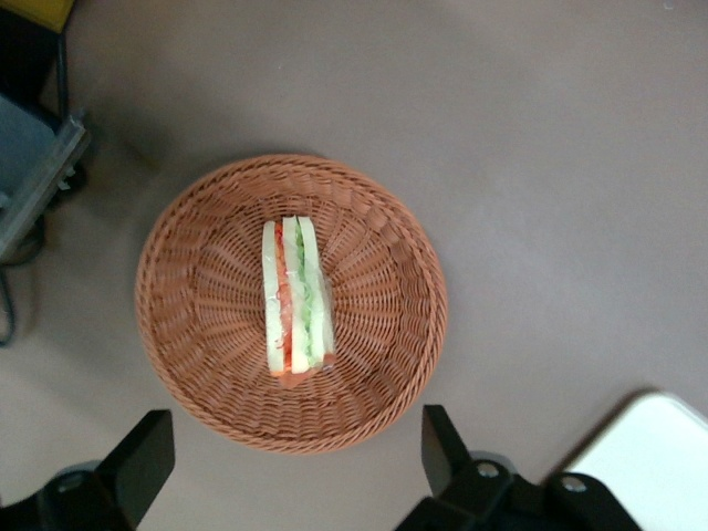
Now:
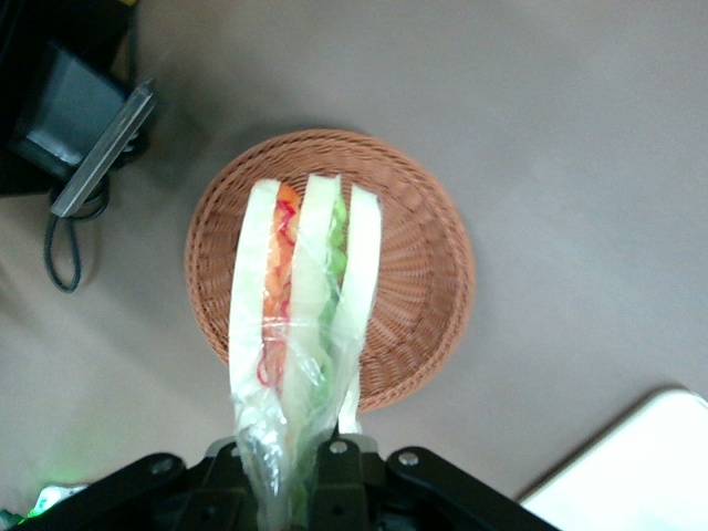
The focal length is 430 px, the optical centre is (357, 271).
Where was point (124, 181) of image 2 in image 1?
[62, 221]
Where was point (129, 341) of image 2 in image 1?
[78, 395]
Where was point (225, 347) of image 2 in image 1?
[186, 394]
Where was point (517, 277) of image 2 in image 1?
[488, 293]
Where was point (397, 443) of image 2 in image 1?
[380, 476]
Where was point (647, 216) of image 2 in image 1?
[609, 223]
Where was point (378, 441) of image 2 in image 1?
[360, 477]
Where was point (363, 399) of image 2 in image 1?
[339, 436]
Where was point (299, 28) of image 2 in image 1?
[245, 50]
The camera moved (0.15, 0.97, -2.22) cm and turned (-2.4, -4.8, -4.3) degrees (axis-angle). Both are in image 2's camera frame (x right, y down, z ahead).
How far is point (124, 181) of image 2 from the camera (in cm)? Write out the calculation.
In image 1: (62, 221)
Lens distortion: small
With the camera's turn undone = (62, 221) rotated by (2.4, 4.8, 4.3) degrees = (115, 186)
Shift in x = 115 - 124 = -9 px, too small to triangulate
Depth: about 49.0 cm
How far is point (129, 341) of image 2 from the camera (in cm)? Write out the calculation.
In image 1: (78, 395)
Lens distortion: small
With the camera's turn undone = (78, 395) rotated by (2.4, 4.8, 4.3) degrees = (122, 352)
Shift in y = 352 - 341 = 11 px
Pixels from centre = 352 - 271 = 81 px
Depth = (focal length * move down - pixels from centre * move ahead) / shift = (430 * 0.97 - 81 * (-2.22)) / 11 = (417.1 - (-179.82)) / 11 = 596.92 / 11 = 54.3 cm
